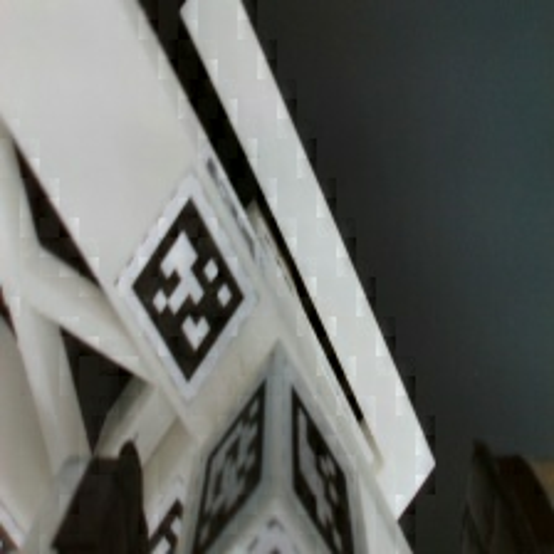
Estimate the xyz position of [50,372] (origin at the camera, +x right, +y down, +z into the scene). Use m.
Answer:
(-0.064, 0.016, 0.109)

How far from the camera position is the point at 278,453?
0.07 meters

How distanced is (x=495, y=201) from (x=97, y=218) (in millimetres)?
197

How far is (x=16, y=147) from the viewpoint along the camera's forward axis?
0.11 meters

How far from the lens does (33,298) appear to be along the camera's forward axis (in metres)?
0.10

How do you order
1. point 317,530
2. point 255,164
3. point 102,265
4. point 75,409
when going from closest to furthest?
point 317,530, point 102,265, point 75,409, point 255,164

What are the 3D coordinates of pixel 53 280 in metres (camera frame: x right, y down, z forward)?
(-0.061, 0.001, 0.105)

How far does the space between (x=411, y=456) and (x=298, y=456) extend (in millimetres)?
133

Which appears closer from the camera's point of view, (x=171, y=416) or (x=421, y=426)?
(x=171, y=416)

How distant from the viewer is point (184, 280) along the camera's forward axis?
9.8cm

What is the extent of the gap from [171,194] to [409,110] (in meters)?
0.14

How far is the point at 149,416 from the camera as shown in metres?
0.11

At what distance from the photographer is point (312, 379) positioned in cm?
10.1

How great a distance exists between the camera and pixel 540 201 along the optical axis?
0.21 meters

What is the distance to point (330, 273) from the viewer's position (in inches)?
6.91

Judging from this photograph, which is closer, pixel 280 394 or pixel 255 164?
pixel 280 394

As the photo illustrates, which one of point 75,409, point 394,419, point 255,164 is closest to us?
point 75,409

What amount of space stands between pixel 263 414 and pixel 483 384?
184 millimetres

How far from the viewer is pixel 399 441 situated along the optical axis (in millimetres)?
191

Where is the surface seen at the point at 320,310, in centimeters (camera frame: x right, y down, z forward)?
(1.8, 1.0, 17.6)

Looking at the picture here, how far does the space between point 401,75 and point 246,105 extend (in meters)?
0.08

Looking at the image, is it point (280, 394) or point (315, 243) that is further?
point (315, 243)

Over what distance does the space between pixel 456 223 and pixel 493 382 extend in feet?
0.19
